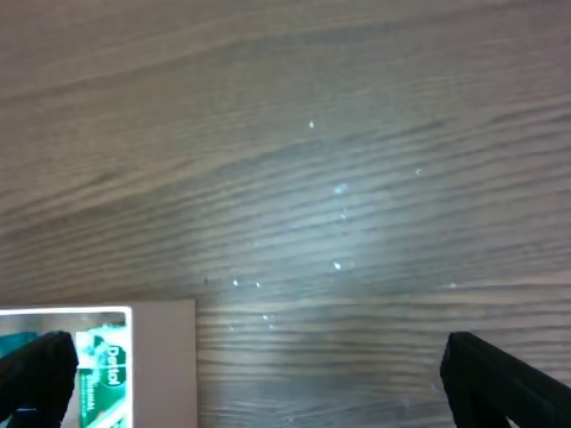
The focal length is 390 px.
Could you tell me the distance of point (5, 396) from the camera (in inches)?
2.64

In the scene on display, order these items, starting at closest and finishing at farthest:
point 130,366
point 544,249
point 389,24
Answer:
point 130,366, point 544,249, point 389,24

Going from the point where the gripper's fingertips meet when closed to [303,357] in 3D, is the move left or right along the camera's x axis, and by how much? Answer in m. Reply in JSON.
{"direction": "right", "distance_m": 0.021}

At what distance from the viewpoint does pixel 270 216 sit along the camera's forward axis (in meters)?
0.296

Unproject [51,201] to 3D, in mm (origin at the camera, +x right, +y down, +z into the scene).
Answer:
(-204, -11, 320)

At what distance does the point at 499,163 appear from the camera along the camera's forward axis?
284 mm

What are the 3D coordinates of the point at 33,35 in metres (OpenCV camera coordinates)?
(-0.246, -0.175, 0.354)

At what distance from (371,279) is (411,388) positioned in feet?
0.246

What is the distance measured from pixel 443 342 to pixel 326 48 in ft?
0.779

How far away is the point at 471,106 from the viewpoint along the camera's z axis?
0.293 m

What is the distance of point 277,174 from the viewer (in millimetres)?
301

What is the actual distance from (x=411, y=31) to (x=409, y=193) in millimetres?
130

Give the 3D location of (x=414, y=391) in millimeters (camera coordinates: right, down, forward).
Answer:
(85, 119, 264)

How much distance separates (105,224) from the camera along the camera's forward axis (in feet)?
1.018

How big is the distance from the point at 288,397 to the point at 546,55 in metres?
0.309

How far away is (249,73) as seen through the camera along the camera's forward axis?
1.049 feet

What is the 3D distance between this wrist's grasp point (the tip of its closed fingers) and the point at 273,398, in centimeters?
20.2

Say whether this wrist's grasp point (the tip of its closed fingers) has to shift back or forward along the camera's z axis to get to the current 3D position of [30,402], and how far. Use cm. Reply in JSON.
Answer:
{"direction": "back", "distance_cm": 1.9}

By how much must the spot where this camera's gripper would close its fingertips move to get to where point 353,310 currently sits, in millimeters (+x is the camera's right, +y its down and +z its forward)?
(56, 34, 183)

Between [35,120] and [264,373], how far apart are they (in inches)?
11.88

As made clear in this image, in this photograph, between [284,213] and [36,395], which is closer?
[36,395]

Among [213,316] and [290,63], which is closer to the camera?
[213,316]

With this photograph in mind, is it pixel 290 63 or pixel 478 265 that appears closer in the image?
pixel 478 265

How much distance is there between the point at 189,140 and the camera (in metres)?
0.315

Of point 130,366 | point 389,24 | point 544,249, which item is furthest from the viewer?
point 389,24

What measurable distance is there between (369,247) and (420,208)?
46 millimetres

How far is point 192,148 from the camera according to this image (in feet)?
1.028
